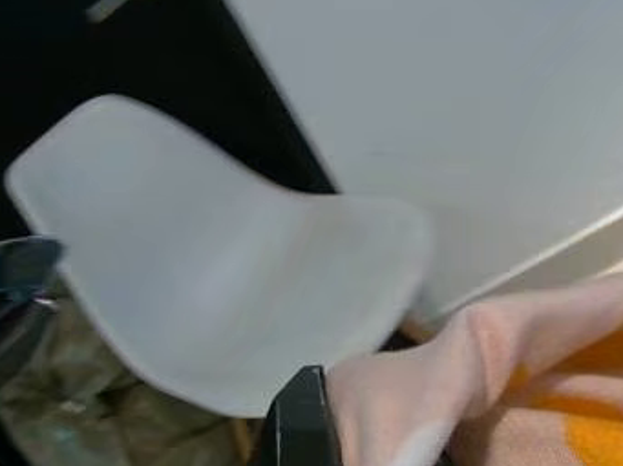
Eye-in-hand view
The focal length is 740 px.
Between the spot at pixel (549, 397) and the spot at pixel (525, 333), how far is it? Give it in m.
0.010 m.
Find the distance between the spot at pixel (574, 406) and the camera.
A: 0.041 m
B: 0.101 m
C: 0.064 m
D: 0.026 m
B
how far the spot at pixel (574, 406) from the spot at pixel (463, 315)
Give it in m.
0.020 m.
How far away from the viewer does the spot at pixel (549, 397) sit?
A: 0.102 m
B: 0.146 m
A
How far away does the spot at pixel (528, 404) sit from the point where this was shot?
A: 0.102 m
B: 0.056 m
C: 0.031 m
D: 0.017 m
A
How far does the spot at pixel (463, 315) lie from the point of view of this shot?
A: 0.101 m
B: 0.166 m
A
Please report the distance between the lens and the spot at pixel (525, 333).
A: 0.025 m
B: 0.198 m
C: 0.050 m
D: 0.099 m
D
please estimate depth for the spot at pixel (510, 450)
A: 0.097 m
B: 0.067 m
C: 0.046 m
A
